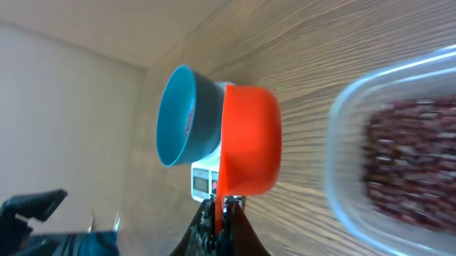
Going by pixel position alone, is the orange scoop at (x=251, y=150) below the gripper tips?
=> no
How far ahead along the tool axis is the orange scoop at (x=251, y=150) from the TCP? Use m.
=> 0.019
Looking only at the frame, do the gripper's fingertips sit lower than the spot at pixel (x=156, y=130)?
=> yes
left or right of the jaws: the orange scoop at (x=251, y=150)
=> right
